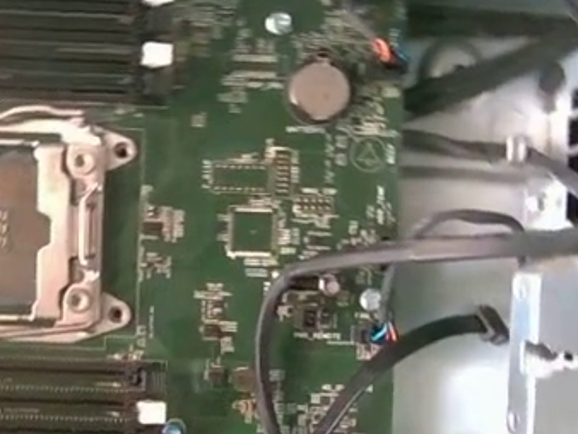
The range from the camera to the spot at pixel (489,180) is 25.8 centimetres.
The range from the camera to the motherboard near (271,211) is 23.3 centimetres.
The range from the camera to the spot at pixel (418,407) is 25.1 centimetres.
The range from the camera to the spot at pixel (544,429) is 15.8 centimetres.
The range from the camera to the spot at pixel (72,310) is 21.7 centimetres.
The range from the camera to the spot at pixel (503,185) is 25.8 centimetres.
